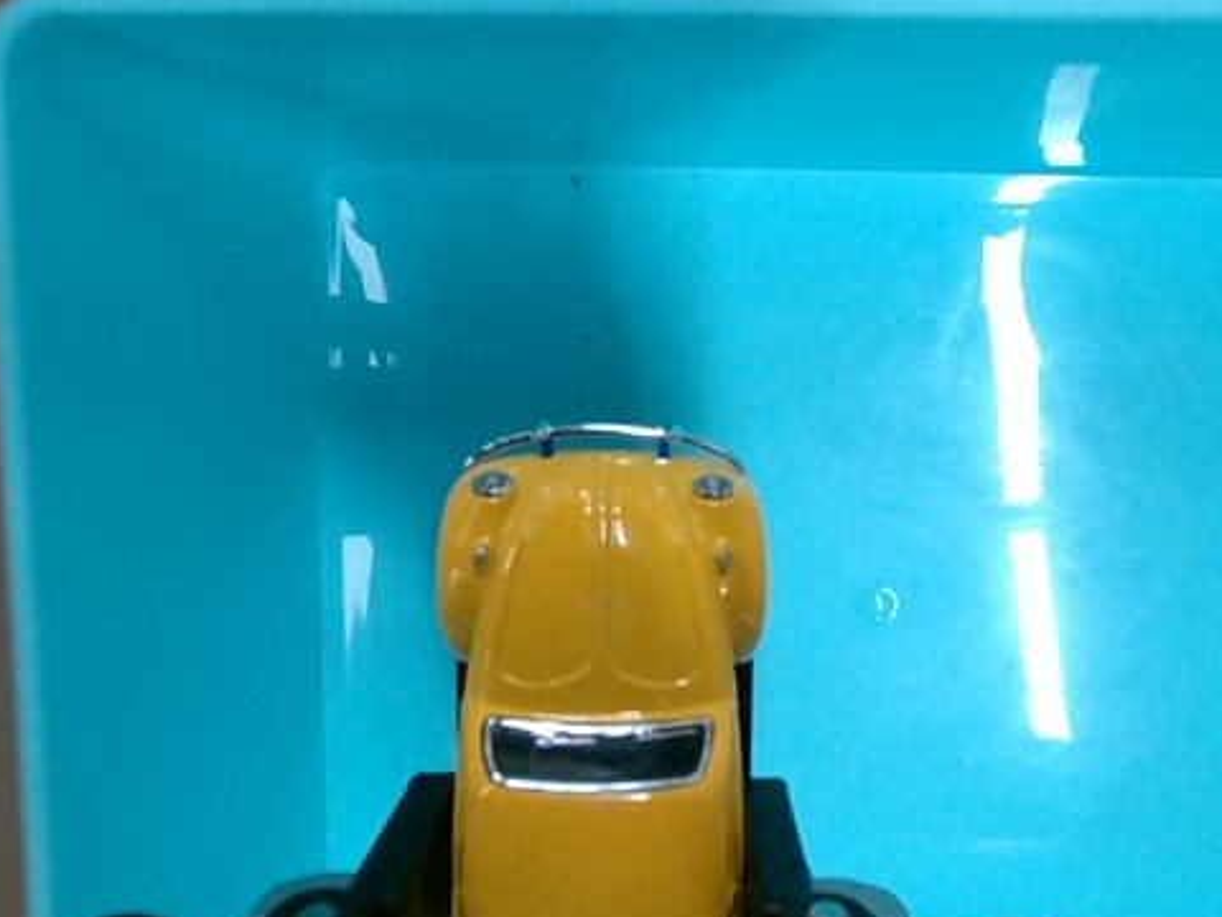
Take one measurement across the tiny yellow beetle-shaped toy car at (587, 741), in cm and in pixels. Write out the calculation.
Actual size ≈ 3.9 cm
Edges: (459, 741), (742, 741)
Apparent size = 742 - 459 = 283 px
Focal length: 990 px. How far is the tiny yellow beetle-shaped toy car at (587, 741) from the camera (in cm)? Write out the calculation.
Distance = focal length · actual size / apparent size = 990 · 3.9 / 283 = 13.6 cm
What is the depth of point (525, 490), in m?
0.145
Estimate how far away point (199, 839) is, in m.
0.215
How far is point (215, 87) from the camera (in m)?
0.188
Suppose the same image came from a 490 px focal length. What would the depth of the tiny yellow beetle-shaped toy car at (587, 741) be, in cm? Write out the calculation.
Distance = focal length · actual size / apparent size = 490 · 3.9 / 283 = 6.8 cm
